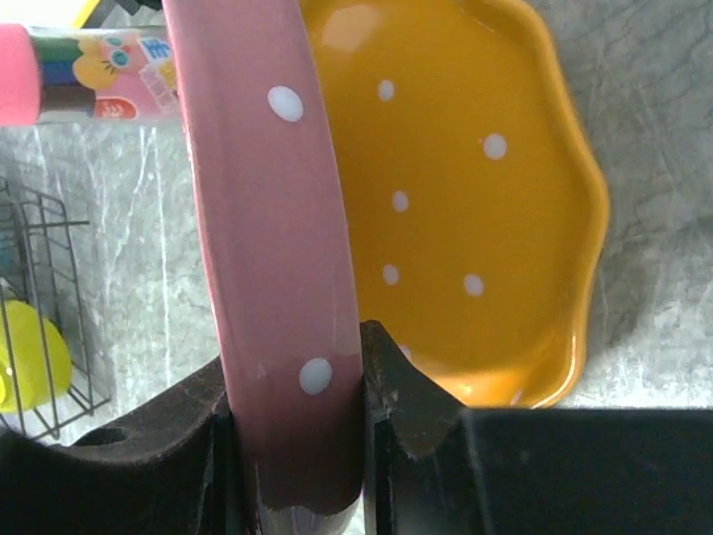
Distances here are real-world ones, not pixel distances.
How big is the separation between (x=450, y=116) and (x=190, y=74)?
120mm

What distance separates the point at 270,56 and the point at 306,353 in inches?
1.98

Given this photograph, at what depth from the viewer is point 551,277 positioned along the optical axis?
0.178 m

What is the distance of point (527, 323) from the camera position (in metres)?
0.186

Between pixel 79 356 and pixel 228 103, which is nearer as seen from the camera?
pixel 228 103

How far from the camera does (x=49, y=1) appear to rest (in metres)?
0.352

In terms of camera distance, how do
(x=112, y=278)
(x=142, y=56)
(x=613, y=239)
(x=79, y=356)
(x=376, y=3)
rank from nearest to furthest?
(x=613, y=239) < (x=376, y=3) < (x=142, y=56) < (x=112, y=278) < (x=79, y=356)

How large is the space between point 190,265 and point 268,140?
0.957 ft

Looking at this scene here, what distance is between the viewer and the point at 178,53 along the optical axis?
9.0cm

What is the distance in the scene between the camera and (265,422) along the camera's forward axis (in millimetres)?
94

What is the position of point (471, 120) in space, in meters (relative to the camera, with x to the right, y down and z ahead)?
(0.037, -0.048, 0.187)

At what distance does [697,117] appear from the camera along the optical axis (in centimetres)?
15.0

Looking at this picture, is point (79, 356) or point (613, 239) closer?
point (613, 239)

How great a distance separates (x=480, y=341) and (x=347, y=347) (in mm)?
112

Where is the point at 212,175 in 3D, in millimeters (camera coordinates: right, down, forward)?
(-23, -14, 89)

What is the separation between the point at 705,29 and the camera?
145mm

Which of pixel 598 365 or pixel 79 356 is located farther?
pixel 79 356

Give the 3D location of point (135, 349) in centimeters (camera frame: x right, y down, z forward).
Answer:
(-18.4, 6.8, 46.9)

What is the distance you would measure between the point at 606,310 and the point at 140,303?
363mm

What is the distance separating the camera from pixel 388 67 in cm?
20.6

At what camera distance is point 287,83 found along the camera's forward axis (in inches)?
3.77

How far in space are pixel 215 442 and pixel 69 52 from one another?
0.747 ft

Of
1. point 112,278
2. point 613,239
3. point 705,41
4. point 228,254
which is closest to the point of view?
point 228,254
